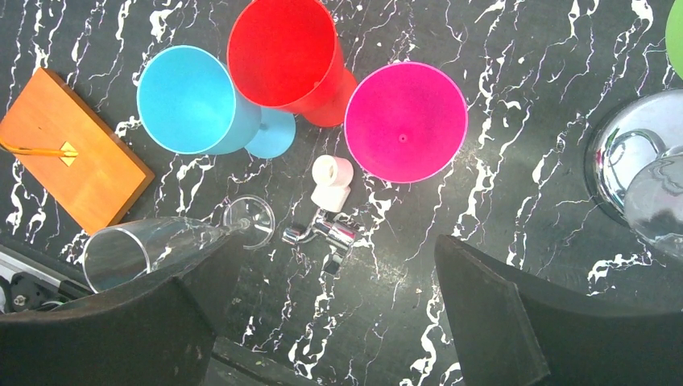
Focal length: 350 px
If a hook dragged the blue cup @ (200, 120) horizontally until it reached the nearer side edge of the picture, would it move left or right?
left

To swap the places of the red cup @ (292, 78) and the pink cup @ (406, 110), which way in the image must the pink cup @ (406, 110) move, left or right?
left

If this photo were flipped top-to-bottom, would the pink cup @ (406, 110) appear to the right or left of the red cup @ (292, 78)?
right

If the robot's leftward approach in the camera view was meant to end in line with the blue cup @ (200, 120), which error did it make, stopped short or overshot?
stopped short

